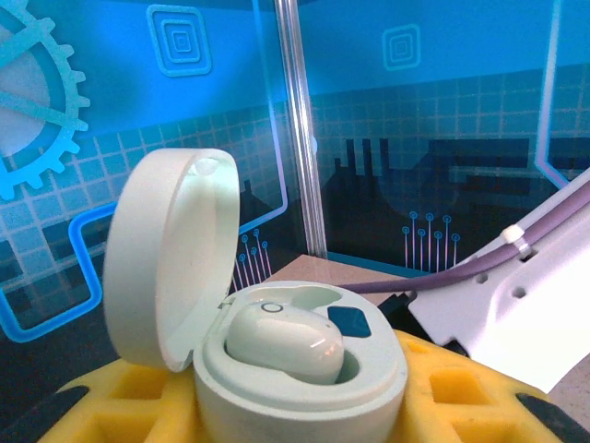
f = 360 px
From the lens, the pale mint-white charging case at (304, 369) is about 6.5 cm away.
Of the two, pixel (114, 200) and pixel (230, 17), the farther is pixel (230, 17).
Pixel (223, 107) appears at a camera distance of 72.3 cm.
